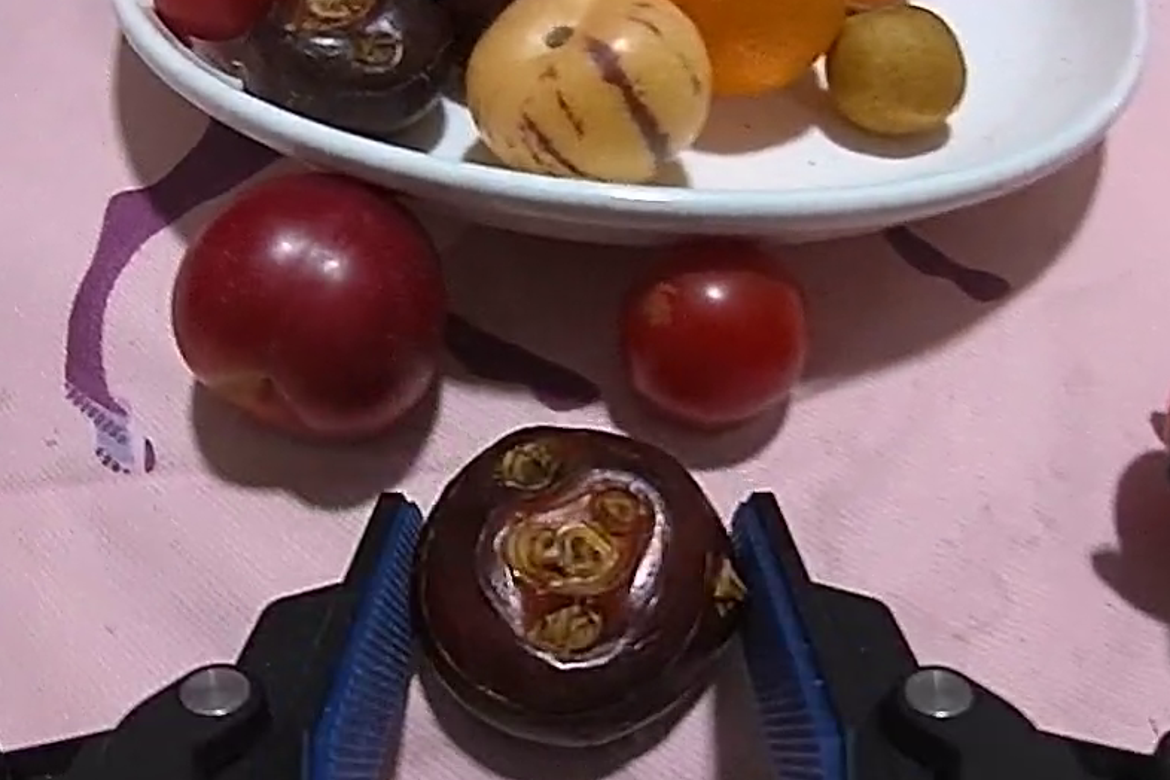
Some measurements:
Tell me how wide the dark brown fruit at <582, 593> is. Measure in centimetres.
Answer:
3.9 centimetres.
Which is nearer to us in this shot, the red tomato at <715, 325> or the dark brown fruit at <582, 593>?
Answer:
The dark brown fruit.
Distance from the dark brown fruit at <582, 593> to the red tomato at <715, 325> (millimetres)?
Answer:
46 millimetres.
